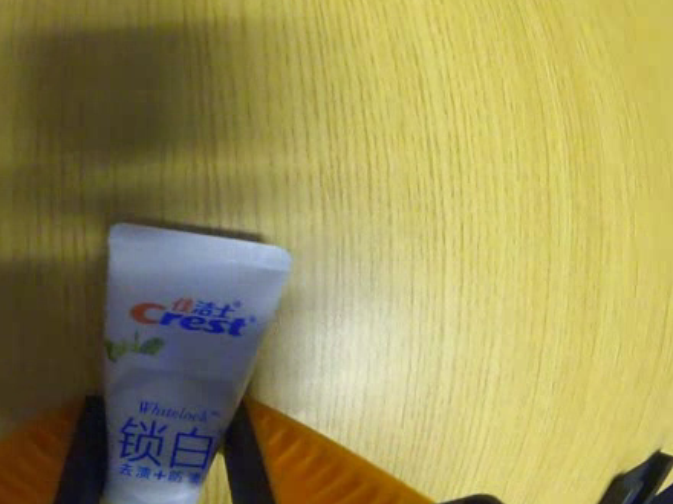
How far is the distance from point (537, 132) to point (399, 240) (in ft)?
0.259

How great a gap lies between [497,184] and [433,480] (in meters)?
0.126

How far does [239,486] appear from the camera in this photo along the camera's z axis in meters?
0.111

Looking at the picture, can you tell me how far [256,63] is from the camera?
142mm

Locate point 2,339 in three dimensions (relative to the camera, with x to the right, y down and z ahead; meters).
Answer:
(-0.095, 0.034, 0.120)

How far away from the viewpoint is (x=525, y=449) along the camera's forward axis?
18.8cm

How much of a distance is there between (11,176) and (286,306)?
9.4 centimetres

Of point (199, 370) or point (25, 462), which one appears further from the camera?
point (199, 370)

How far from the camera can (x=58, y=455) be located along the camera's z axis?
9.8 cm

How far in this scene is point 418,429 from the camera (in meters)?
0.167

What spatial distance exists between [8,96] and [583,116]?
22.1cm

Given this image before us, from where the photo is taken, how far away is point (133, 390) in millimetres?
119

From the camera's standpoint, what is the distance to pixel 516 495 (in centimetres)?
19.1

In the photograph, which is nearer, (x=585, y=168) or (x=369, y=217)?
(x=369, y=217)

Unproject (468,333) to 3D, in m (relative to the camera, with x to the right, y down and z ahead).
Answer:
(0.049, 0.033, 0.171)

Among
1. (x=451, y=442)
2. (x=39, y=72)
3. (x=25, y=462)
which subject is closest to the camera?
(x=25, y=462)

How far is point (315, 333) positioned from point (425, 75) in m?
0.104

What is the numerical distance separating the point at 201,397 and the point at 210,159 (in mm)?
77

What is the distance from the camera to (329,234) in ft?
0.495

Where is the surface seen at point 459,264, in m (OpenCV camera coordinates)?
(0.043, 0.006, 0.167)

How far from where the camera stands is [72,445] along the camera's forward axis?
0.104 meters

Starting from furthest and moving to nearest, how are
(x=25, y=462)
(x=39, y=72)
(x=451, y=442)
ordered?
(x=451, y=442) > (x=39, y=72) > (x=25, y=462)

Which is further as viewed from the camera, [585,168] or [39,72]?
[585,168]
